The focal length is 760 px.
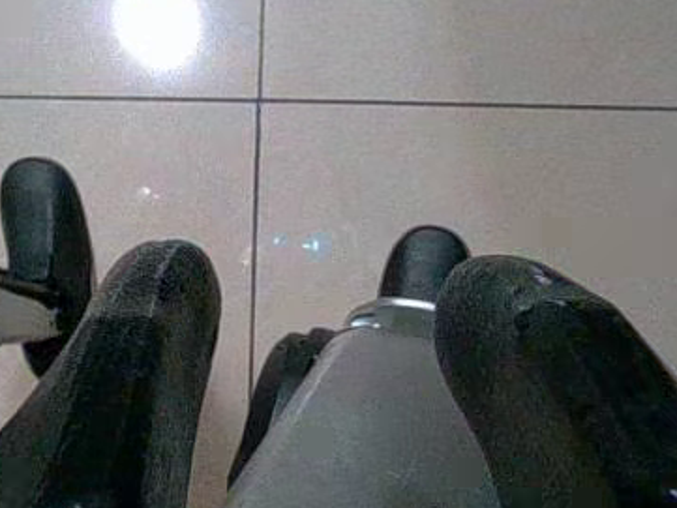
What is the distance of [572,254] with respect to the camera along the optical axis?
1.998 feet

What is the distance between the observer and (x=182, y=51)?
606 millimetres

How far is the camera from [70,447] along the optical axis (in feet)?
0.198

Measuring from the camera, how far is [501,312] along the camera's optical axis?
0.279 feet

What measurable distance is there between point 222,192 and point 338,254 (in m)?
0.107

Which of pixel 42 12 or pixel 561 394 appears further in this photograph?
pixel 42 12

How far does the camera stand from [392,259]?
1.963 ft

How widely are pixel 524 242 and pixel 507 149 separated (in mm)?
74

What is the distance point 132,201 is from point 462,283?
55.1 cm

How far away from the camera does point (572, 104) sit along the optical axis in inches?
23.55

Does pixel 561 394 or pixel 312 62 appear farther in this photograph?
pixel 312 62

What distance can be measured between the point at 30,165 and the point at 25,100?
3.88 inches

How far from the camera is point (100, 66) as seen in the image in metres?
0.610

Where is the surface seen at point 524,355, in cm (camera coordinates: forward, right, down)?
(7.9, 1.8, 1.0)

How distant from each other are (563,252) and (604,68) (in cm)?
14.3

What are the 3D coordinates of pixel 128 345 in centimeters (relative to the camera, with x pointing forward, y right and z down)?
(7.0, -2.0, 0.9)

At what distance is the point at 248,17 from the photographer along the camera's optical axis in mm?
602

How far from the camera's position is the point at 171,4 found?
0.604 meters

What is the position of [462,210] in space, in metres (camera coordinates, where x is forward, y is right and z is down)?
(0.607, 0.096, -0.034)

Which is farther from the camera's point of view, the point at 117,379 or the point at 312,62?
the point at 312,62

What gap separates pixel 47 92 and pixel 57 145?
44 mm
